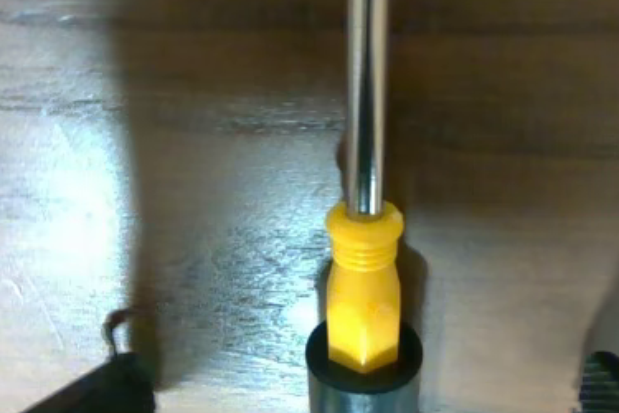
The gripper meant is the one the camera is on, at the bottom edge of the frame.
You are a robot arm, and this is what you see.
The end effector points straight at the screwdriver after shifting 1 mm right and 32 mm up.
